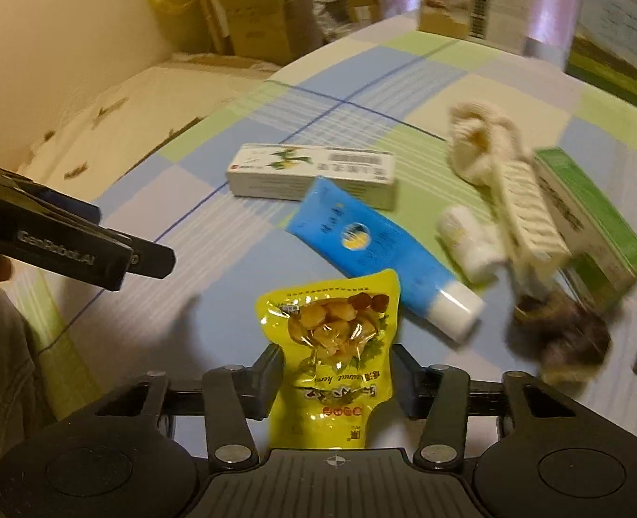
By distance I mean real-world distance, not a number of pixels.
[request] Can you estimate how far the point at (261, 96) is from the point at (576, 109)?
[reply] 389mm.
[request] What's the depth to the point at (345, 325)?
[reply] 146mm.
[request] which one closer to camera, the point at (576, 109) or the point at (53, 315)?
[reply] The point at (53, 315).
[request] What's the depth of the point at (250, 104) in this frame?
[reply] 363mm.
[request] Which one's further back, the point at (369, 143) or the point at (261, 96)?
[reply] The point at (261, 96).
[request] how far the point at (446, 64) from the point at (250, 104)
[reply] 260mm.
